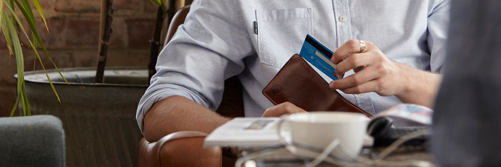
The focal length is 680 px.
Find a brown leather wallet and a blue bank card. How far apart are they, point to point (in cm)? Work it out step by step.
Brown leather wallet: at (306, 89), depth ≈ 119.1 cm
Blue bank card: at (318, 56), depth ≈ 110.6 cm
Gap in the image plane ≈ 5.6 cm
Depth gap = 119.1 - 110.6 = 8.5 cm
Straight-line distance = √(gap in the image plane² + depth gap²) = √(5.6² + 8.5²) = 10.2 cm
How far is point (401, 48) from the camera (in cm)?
131.5
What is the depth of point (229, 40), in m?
1.316
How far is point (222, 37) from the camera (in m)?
1.313
